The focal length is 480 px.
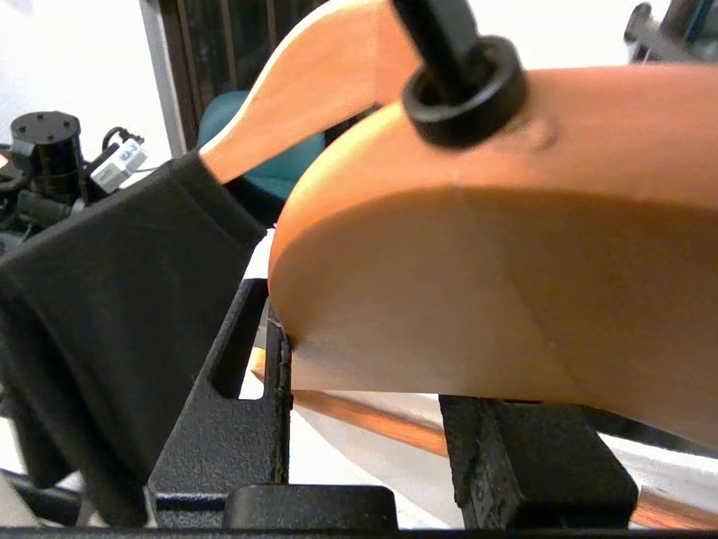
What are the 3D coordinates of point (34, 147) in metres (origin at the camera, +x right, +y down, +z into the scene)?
(-0.269, -0.101, 0.380)

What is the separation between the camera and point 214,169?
256 mm

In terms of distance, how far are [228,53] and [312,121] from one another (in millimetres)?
1307

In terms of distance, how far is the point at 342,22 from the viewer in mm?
204

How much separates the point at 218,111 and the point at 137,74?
265mm

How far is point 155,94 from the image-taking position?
138.4 centimetres

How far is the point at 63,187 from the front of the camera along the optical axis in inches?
16.53

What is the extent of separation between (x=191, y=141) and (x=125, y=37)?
350mm

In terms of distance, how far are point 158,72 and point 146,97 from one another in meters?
0.082

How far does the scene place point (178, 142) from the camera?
1.514 metres

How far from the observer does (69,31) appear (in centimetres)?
128.2

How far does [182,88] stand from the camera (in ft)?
4.729

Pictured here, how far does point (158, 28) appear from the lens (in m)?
1.327

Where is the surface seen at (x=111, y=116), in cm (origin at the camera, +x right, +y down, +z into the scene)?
(-75.5, -46.7, 142.0)

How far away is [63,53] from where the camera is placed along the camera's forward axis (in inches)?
51.93

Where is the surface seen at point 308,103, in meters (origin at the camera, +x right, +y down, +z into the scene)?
(-0.024, -0.079, 0.231)
